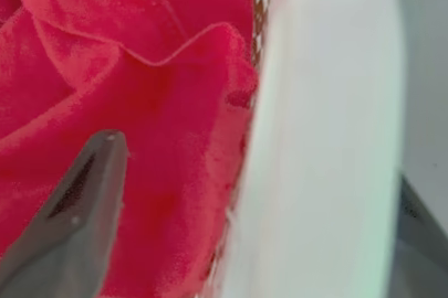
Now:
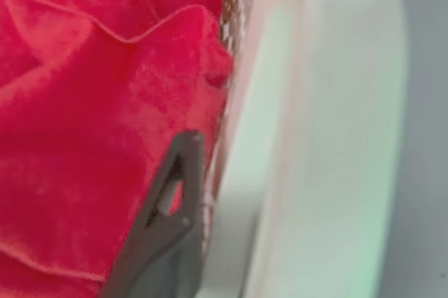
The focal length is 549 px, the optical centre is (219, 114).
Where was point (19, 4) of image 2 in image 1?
moved
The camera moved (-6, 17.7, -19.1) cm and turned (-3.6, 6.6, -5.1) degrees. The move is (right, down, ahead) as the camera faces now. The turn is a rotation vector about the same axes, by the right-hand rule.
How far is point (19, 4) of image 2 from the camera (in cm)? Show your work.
Match in image 1: it moved, so can't triangulate
Estimated depth ~ 13.7 cm
